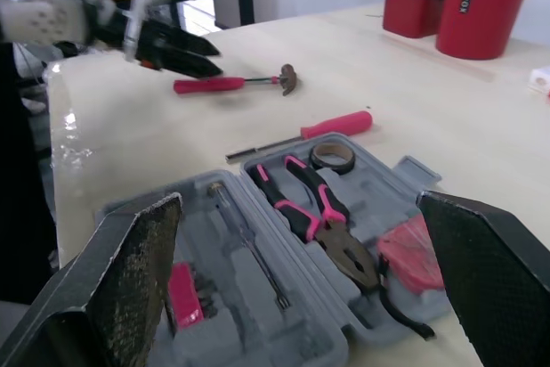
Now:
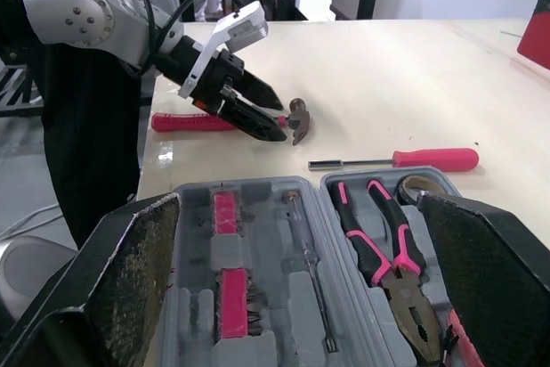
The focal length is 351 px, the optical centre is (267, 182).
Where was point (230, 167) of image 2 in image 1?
[150, 180]
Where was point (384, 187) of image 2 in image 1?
[298, 159]
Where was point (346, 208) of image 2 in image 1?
[269, 185]
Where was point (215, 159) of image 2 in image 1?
[133, 176]
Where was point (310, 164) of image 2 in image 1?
[227, 158]
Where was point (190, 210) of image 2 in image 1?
hidden
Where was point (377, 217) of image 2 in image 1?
[298, 185]
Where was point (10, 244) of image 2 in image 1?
out of view
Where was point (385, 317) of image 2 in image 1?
[325, 264]
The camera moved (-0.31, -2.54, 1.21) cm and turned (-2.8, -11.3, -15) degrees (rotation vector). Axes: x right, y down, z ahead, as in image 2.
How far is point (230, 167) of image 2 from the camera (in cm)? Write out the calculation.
Same point in image 1: (150, 180)
Lens distortion: small
Corrected for the turn = (150, 180) rotated by (2.8, 11.3, 15) degrees = (229, 143)
Disparity in y = 143 - 167 = -24 px
Pixels from centre = 143 - 182 = -39 px
Depth = (focal length · move down - pixels from centre · move ahead) / disparity = (351 · (-2.54) - (-39) · 1.21) / (-24) = (-891.54 - (-47.19)) / (-24) = -844.35 / (-24) = 35.2 cm
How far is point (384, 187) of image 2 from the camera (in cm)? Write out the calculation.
Same point in image 1: (298, 159)
Lens distortion: small
Corrected for the turn = (298, 159) rotated by (2.8, 11.3, 15) degrees = (377, 159)
Disparity in y = 159 - 187 = -28 px
Pixels from centre = 159 - 182 = -23 px
Depth = (focal length · move down - pixels from centre · move ahead) / disparity = (351 · (-2.54) - (-23) · 1.21) / (-28) = (-891.54 - (-27.83)) / (-28) = -863.71 / (-28) = 30.8 cm
